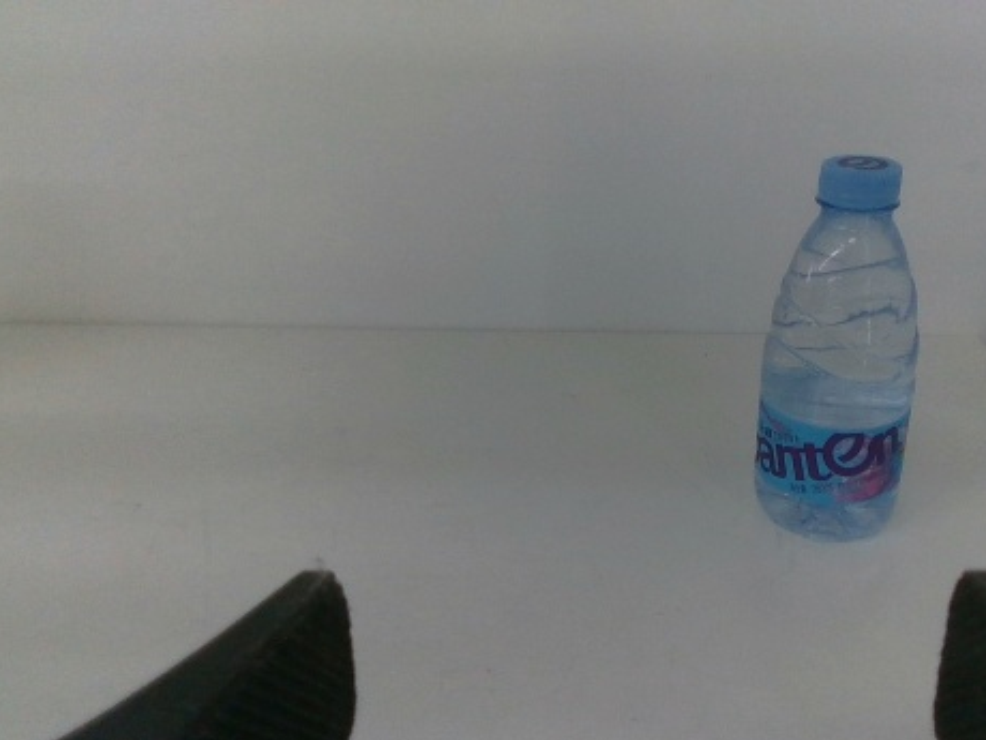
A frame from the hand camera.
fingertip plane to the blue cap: 0.283 metres
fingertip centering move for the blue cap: Right 0.095 metres / up 0.015 metres
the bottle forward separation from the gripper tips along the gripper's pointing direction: 0.285 metres
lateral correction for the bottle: Right
